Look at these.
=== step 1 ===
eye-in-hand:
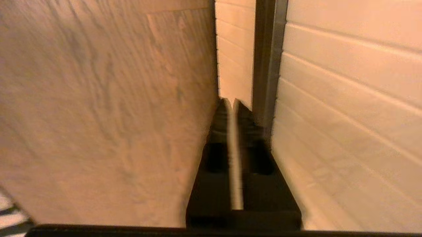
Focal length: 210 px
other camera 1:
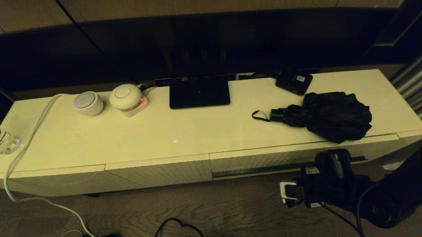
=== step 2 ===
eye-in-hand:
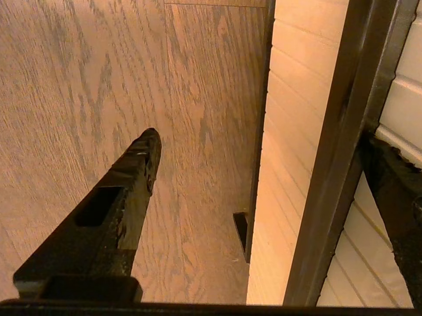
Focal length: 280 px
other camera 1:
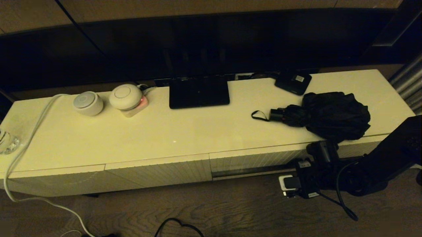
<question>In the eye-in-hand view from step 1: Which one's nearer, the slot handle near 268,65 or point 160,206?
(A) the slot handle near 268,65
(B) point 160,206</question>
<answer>(A) the slot handle near 268,65</answer>
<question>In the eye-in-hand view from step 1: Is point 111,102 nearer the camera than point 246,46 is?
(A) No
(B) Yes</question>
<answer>(A) No</answer>
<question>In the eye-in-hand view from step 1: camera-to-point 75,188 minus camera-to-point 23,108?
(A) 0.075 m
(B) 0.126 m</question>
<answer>(B) 0.126 m</answer>
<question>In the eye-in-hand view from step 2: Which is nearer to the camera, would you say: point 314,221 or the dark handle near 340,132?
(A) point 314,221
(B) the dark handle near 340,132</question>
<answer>(B) the dark handle near 340,132</answer>
